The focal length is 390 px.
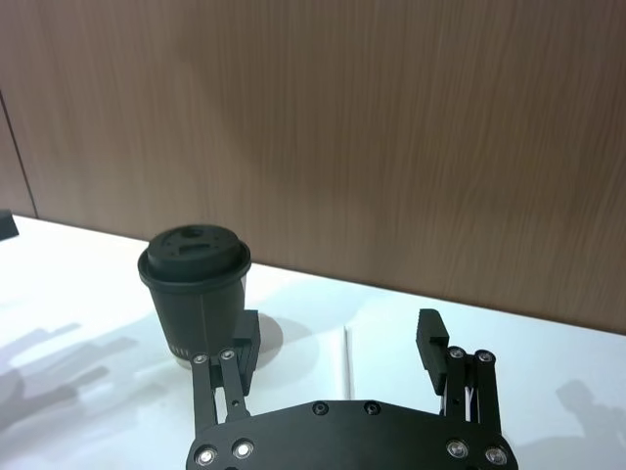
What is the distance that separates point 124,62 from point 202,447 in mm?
472

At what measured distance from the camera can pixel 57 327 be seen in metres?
0.38

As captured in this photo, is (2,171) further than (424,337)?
Yes

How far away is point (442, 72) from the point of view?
1.124 ft

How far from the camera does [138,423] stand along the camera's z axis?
0.929 ft

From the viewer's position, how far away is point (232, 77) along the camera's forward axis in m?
0.41

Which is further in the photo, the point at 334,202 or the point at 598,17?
the point at 334,202

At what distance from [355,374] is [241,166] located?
26.5 cm

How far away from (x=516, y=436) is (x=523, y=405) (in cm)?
3.2

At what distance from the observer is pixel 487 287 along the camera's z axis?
1.351 ft

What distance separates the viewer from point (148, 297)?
1.407 ft

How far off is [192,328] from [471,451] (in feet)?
0.81

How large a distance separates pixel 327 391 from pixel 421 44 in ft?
1.02

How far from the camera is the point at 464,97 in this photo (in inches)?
13.58

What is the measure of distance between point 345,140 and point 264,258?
0.19 metres

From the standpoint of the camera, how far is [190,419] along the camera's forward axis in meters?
0.29

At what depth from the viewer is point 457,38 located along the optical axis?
32.8cm

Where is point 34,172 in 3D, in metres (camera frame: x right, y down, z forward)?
(-0.424, -0.094, 0.576)

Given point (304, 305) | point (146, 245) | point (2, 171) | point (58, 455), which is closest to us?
point (58, 455)

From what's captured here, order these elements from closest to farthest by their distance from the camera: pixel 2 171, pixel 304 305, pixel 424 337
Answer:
pixel 424 337 → pixel 304 305 → pixel 2 171

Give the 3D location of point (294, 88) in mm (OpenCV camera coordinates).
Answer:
(-21, -150, 394)

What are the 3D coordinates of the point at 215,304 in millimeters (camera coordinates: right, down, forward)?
(-76, 53, 295)

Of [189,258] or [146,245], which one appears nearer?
[189,258]
